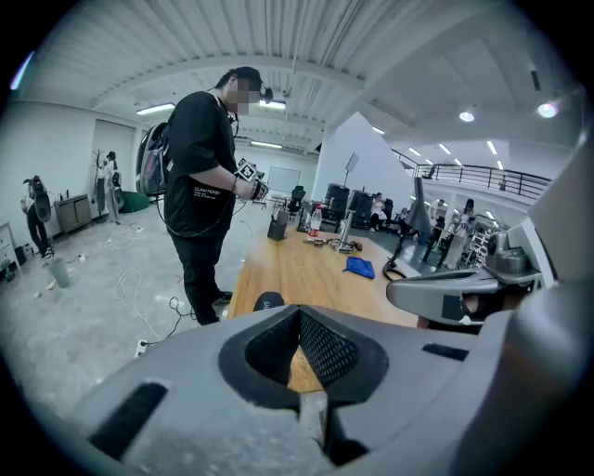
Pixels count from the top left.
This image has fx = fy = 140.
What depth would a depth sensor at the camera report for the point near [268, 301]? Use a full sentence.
From where the picture was taken, the point near [268, 301] is about 0.32m away.
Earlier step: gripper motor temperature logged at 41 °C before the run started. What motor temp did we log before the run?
The gripper motor temperature was logged at 41 °C.
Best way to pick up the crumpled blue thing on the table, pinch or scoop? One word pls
Pinch
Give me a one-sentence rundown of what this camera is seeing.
A fisheye view past a grey gripper shows a person in black with a backpack standing at a wooden table and holding a device, with other people and equipment around a large white room.
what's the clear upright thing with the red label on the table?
A plastic bottle
